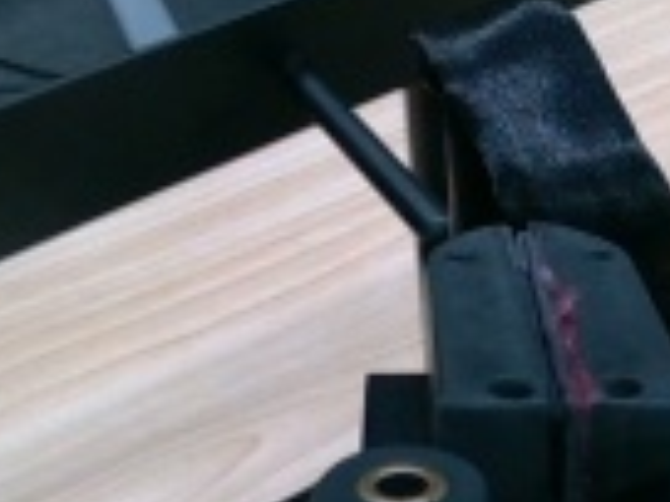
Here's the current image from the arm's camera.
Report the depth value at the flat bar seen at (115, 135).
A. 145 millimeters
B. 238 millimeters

A. 145 millimeters

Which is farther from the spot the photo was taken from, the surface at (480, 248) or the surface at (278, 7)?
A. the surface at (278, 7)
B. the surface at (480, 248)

A. the surface at (278, 7)

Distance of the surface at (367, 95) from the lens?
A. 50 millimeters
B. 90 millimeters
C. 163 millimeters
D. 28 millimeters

C. 163 millimeters

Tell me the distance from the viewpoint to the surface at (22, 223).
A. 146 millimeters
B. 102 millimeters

A. 146 millimeters

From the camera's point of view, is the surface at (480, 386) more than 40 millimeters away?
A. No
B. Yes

B. Yes

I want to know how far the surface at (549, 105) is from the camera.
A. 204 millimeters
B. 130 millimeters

B. 130 millimeters

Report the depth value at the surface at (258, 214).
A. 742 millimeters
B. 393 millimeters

B. 393 millimeters

